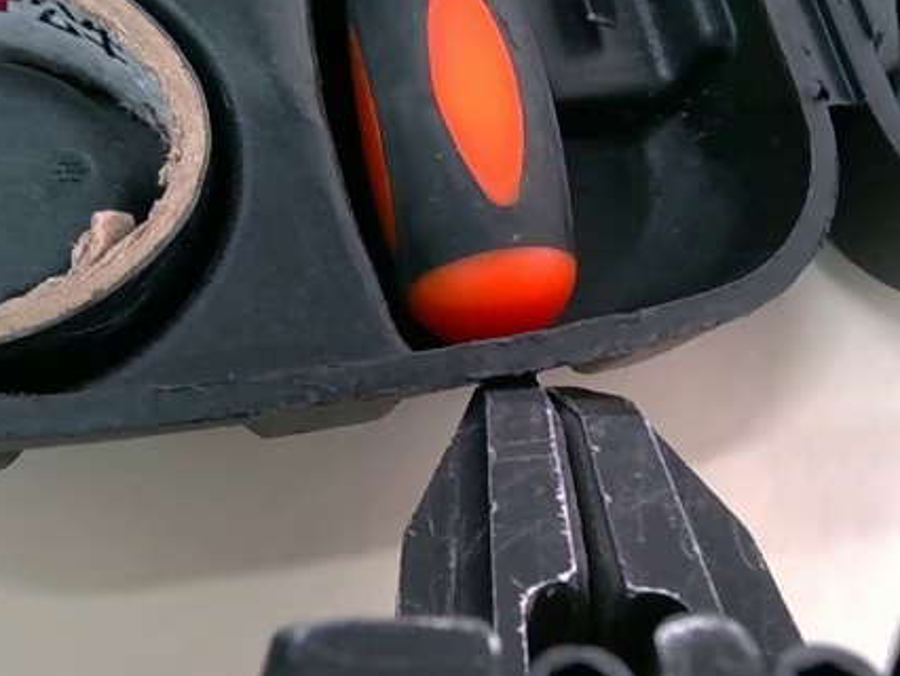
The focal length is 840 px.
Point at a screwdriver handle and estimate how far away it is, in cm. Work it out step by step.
Position in the image: (457, 115)
Edges: (360, 117), (548, 85)
Apparent size = √((548 − 360)² + (117 − 85)²) = 191 px
Real size ≈ 2.4 cm
Distance = focal length × real size / apparent size = 840 × 2.4 / 191 = 10.6 cm
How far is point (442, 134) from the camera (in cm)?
10.0
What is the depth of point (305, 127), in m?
0.102
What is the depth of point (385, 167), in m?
0.102
